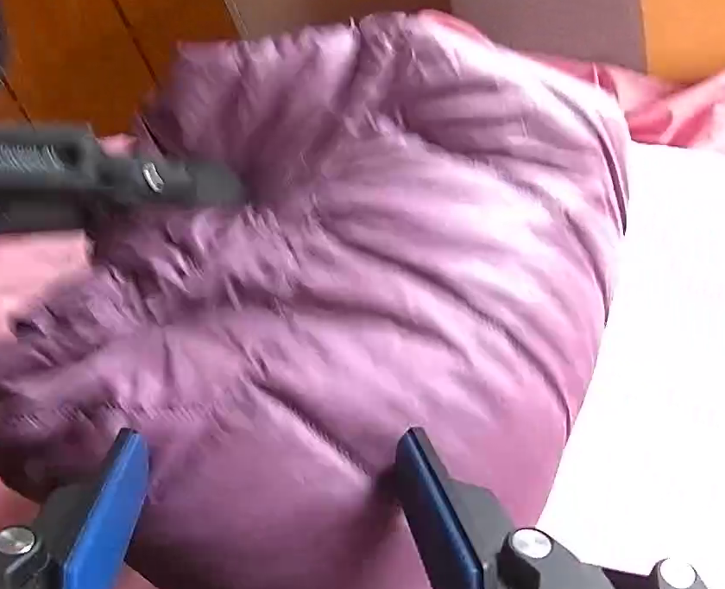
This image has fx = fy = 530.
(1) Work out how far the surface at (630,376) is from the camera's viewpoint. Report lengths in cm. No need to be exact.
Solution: 26
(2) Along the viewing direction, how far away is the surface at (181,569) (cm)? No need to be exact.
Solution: 11
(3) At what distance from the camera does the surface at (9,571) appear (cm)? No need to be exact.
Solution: 6
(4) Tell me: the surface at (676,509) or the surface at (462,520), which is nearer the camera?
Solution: surface at (462,520)
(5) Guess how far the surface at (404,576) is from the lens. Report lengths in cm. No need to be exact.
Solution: 12
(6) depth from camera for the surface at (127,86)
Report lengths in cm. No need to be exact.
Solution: 121
